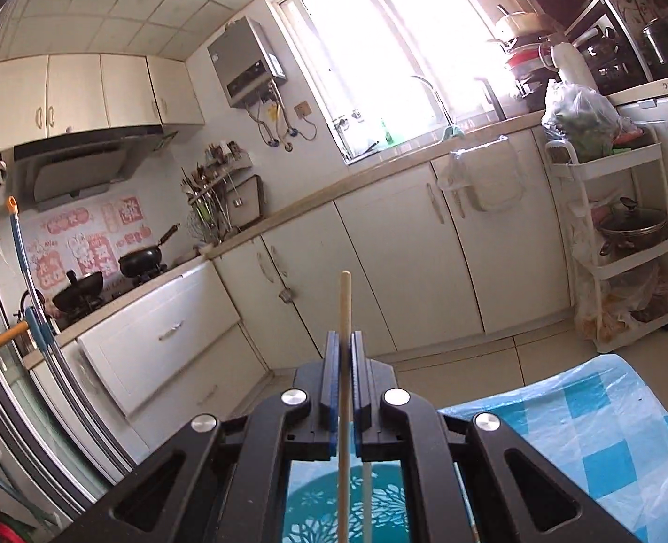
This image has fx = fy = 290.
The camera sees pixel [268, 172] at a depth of 164.4cm.
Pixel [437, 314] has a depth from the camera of 102.6cm.
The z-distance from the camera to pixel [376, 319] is 113.1cm.
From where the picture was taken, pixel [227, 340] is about 131.0cm away.
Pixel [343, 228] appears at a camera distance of 104.1cm.
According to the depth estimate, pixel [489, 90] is 98.6cm from the camera.
